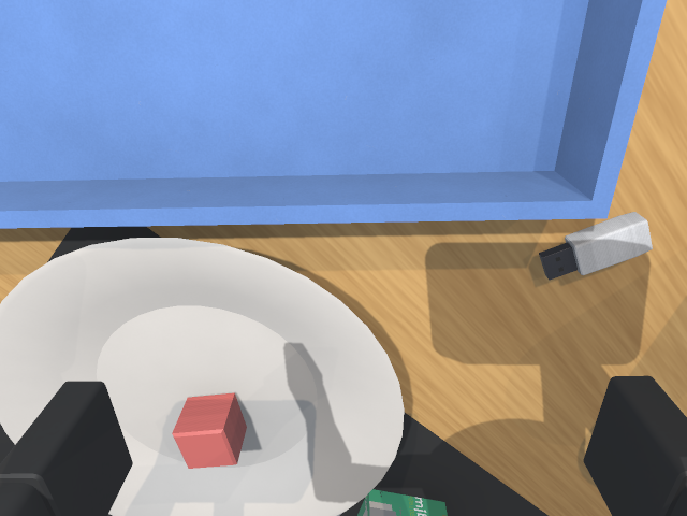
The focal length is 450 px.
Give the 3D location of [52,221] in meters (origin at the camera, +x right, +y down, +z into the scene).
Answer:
(-0.098, -0.012, 0.152)

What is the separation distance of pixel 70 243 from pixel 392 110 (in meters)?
0.147

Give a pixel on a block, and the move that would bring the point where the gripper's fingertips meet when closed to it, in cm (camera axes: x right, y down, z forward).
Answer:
(210,431), offset (-6.4, 4.4, 10.9)

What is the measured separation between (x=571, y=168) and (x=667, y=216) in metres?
0.059

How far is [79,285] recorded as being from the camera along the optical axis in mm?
186

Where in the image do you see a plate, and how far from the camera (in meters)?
[200, 345], 0.215 meters

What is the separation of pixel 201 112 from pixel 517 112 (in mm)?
114

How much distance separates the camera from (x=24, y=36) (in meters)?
0.153

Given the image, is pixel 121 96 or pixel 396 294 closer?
pixel 121 96

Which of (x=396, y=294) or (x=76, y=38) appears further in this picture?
(x=396, y=294)

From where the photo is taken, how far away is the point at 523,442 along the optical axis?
24.8cm

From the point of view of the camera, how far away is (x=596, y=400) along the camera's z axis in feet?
0.762

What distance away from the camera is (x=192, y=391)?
0.229m

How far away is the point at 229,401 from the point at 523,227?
0.159 metres

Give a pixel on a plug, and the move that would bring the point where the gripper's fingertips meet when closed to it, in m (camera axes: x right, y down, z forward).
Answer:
(598, 246), offset (0.098, -0.041, 0.079)

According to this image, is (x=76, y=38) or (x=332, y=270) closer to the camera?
(x=76, y=38)

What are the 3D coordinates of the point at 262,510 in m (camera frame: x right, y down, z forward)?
(-0.046, 0.144, 0.258)

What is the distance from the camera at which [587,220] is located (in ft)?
0.606

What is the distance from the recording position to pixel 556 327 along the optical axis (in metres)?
0.211

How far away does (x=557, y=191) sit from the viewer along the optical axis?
0.500 ft
